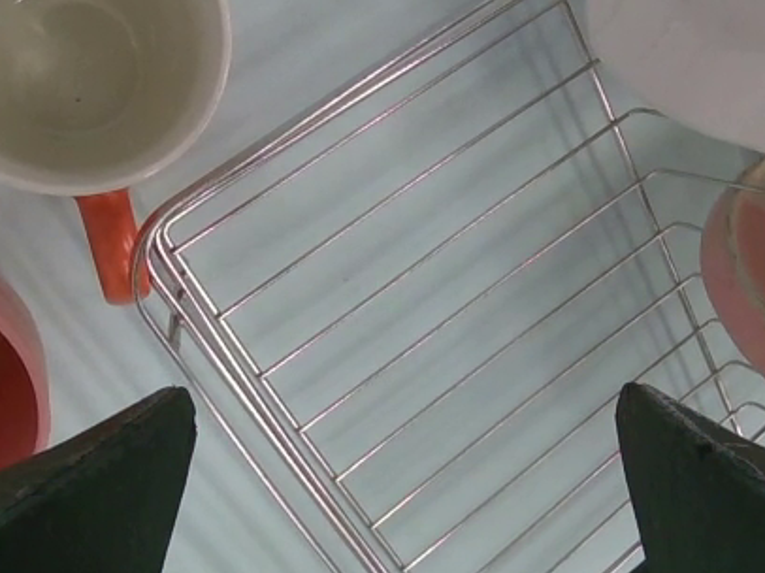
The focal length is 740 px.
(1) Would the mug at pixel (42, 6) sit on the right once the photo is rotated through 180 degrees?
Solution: yes
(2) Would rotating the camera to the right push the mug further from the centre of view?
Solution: yes
